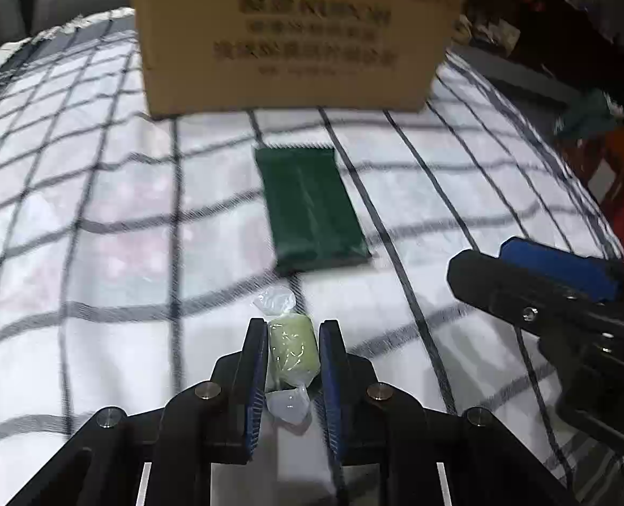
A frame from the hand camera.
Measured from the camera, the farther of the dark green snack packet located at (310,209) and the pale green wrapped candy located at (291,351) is the dark green snack packet.
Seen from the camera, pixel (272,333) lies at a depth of 0.121 m.
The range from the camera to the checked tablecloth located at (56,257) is 0.140 m.
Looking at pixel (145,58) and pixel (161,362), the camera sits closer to pixel (161,362).
